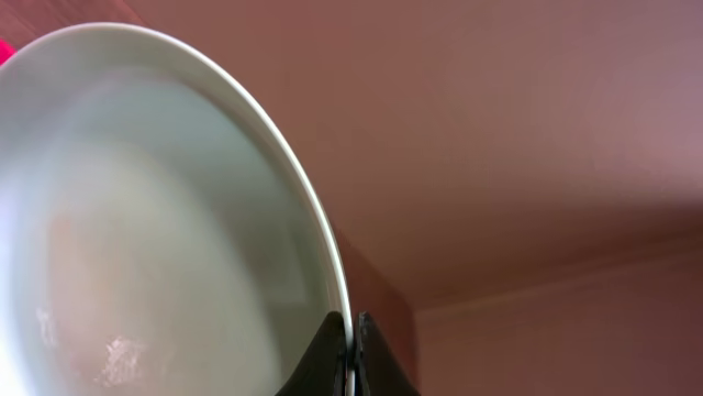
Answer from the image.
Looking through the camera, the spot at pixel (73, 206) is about 11 cm away.
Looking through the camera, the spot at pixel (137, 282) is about 11 cm away.
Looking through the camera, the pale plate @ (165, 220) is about 11 cm away.
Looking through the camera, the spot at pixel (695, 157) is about 54 cm away.
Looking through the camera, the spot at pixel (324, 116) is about 53 cm away.
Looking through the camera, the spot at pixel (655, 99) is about 48 cm away.
